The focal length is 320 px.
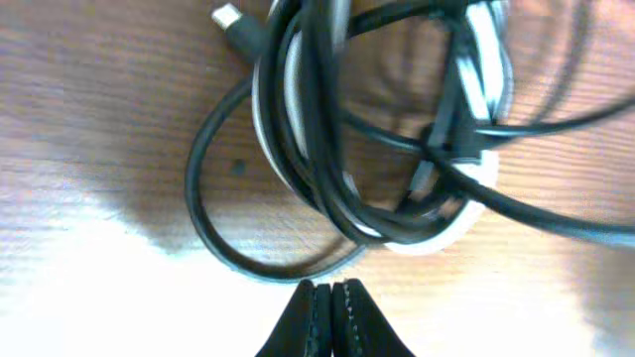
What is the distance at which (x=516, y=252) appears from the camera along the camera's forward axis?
172mm

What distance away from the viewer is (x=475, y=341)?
6.88 inches

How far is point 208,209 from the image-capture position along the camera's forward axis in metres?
0.114

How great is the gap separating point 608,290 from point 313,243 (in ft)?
0.694

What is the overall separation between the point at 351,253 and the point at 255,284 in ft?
0.136

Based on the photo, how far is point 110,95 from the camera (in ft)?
0.322

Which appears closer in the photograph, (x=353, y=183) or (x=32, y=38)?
(x=32, y=38)

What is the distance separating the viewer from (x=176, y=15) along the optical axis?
0.329 ft

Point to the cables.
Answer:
(317, 129)

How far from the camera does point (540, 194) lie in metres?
0.170

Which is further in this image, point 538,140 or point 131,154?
point 538,140

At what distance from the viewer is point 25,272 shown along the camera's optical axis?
0.326 feet

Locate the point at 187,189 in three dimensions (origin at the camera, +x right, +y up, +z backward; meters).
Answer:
(-0.046, -0.003, -0.110)

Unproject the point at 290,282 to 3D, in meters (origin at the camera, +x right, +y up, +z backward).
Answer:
(-0.012, -0.041, -0.129)

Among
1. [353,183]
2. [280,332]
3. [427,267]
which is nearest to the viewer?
[280,332]

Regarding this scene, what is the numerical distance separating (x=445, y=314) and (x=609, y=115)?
14.3cm

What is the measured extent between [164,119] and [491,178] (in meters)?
0.143

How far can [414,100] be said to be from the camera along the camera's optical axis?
0.440 ft
